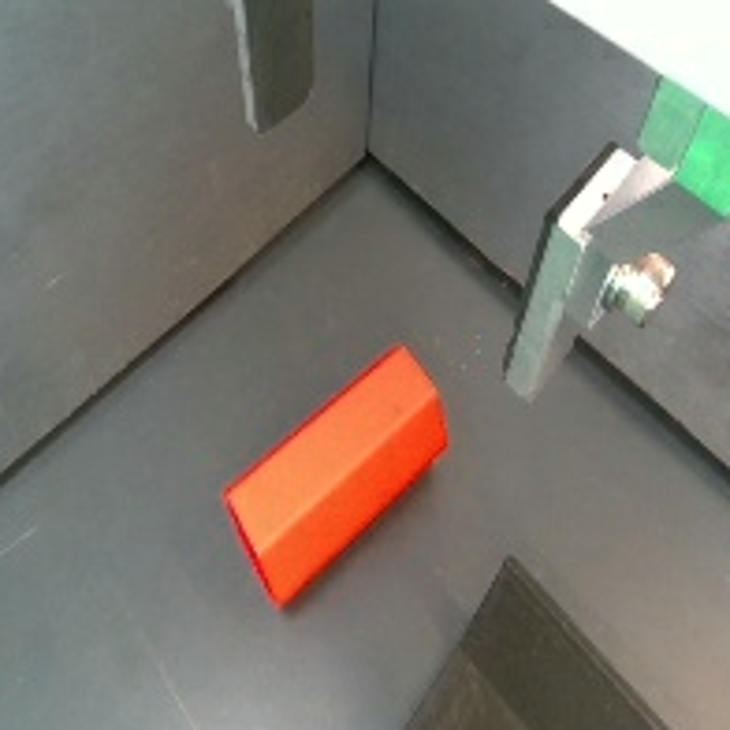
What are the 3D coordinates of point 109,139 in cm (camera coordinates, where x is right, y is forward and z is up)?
(-14.0, 31.3, 9.3)

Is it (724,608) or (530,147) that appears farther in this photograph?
(530,147)

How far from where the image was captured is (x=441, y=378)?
33.6 cm

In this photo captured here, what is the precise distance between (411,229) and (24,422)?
9.56 inches

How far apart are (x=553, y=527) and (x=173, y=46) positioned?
28.7 centimetres

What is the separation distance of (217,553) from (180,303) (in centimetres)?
11.5

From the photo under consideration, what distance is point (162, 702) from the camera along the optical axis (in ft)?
0.859

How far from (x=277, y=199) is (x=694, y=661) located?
0.291 meters

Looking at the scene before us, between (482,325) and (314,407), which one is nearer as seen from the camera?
(314,407)

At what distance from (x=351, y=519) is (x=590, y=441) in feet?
0.459

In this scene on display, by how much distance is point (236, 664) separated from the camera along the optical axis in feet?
0.882

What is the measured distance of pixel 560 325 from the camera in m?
0.120

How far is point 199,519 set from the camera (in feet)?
0.978

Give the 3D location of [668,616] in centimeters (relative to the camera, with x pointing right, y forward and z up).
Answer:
(14.3, 28.0, -8.9)

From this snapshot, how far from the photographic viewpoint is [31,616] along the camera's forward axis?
277 millimetres

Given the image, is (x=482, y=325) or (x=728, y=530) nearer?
(x=728, y=530)

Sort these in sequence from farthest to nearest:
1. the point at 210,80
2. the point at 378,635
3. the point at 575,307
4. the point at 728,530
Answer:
the point at 210,80
the point at 728,530
the point at 378,635
the point at 575,307

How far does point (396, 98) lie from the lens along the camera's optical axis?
1.283 ft

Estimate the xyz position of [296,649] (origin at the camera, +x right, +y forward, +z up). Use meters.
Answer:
(-0.032, 0.272, -0.098)

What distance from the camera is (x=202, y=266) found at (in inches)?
13.66

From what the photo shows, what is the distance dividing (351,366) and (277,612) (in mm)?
111

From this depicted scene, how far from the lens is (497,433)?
321 millimetres

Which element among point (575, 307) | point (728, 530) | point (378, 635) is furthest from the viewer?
point (728, 530)
